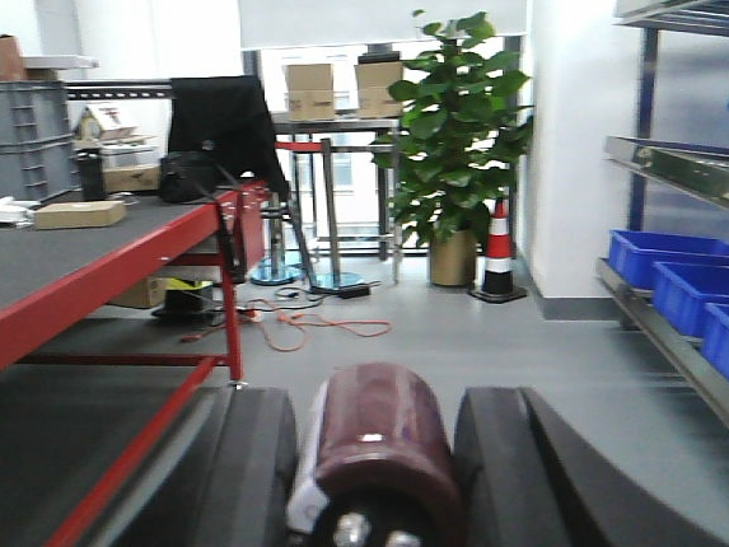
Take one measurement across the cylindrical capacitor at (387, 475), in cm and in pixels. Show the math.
Real size ≈ 2.3 cm
Edges: (297, 475), (452, 475)
Size in the image = 452 - 297 = 155 px
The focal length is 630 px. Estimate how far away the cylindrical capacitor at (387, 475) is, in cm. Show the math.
Distance = focal length * real size / size in the image = 630 * 2.3 / 155 = 9.3 cm
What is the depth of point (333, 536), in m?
0.09
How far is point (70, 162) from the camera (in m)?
2.49
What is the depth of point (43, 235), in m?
1.87
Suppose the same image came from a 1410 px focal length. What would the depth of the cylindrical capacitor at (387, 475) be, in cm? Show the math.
Distance = focal length * real size / size in the image = 1410 * 2.3 / 155 = 20.9 cm
